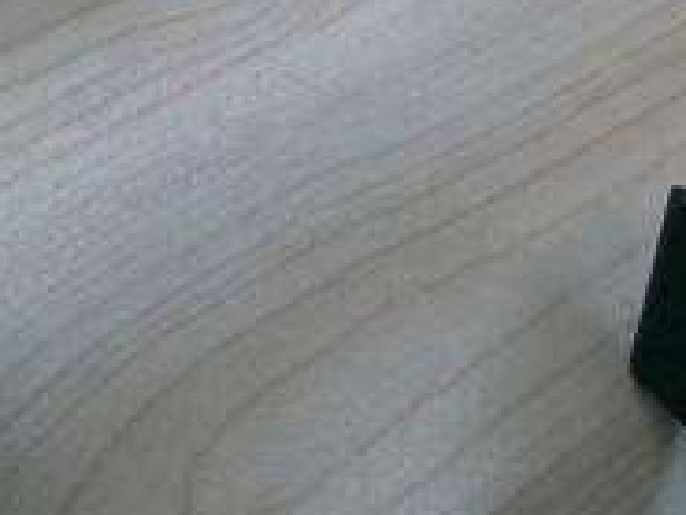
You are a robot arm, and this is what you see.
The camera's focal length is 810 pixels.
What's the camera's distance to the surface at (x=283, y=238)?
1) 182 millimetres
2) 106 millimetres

2

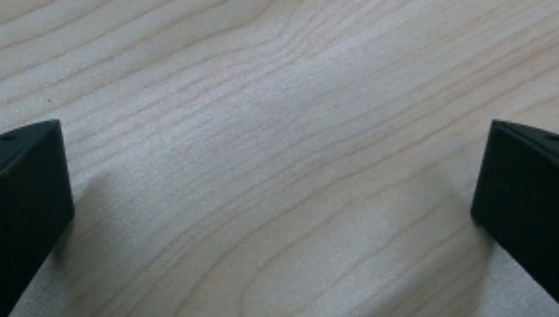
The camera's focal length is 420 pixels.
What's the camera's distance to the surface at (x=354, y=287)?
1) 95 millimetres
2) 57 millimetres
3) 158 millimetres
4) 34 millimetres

1

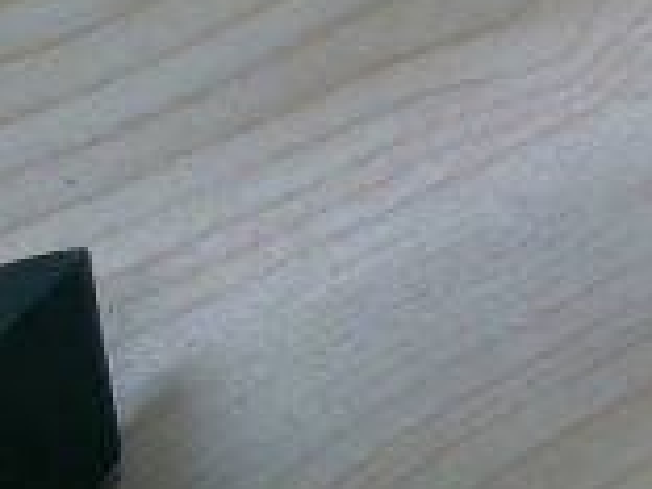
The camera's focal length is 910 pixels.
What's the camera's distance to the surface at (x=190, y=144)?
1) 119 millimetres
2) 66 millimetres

1

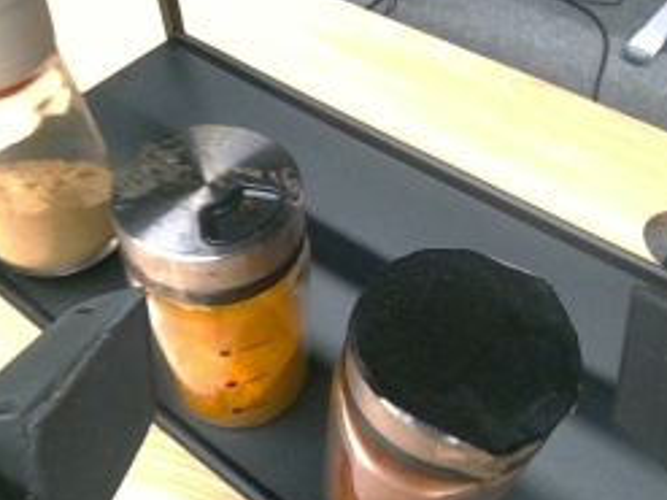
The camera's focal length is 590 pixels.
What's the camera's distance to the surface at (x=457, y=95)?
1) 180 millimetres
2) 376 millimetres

2

